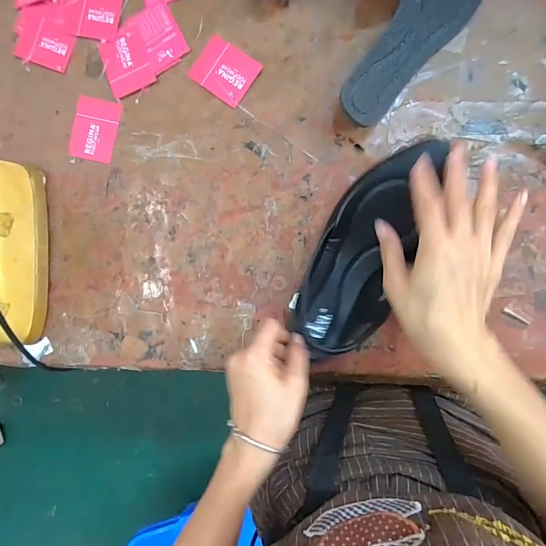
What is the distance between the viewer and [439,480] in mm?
328

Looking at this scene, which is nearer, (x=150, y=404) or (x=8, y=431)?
(x=150, y=404)

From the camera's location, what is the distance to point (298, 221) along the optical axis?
1.322ft

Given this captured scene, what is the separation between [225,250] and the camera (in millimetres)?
415

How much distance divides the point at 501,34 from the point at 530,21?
0.095ft

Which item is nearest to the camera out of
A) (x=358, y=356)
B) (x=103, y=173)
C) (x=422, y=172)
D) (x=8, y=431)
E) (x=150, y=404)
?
(x=422, y=172)

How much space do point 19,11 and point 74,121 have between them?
156 mm

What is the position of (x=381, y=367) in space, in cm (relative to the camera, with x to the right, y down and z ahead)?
(11.5, 10.1, 38.8)

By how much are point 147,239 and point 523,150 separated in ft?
1.366

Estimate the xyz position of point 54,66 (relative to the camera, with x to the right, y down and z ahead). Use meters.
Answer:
(-0.265, -0.251, 0.442)

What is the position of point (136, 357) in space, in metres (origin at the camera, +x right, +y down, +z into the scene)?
(-0.161, 0.099, 0.430)

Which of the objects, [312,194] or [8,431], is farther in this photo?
[8,431]

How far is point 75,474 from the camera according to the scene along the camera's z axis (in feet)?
4.109

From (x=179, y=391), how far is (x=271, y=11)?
3.502ft

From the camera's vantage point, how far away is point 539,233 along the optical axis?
36.9 centimetres

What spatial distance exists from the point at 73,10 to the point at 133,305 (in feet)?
1.181

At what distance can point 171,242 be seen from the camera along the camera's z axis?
0.428 meters

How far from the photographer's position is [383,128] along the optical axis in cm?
39.0

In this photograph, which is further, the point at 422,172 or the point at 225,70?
the point at 225,70

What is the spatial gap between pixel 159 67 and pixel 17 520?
5.329ft

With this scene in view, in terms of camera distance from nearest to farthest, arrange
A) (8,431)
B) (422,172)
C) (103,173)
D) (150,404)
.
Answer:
(422,172) < (103,173) < (150,404) < (8,431)

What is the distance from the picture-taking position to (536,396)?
0.279 m

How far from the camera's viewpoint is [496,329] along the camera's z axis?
1.213ft
